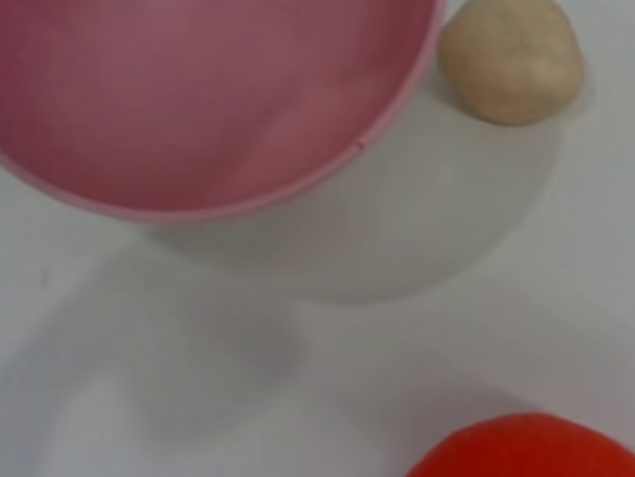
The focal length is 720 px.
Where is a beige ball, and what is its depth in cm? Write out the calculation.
Pixel: (511, 55)
Endpoints: (445, 81), (574, 32)
Apparent size = √((574 - 445)² + (81 - 32)²) = 138 px
Real size ≈ 5.5 cm
Depth = focal length · real size / apparent size = 720 · 5.5 / 138 = 28.7 cm
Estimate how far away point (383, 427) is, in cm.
25.5
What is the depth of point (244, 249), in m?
0.302
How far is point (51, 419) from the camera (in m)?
0.274
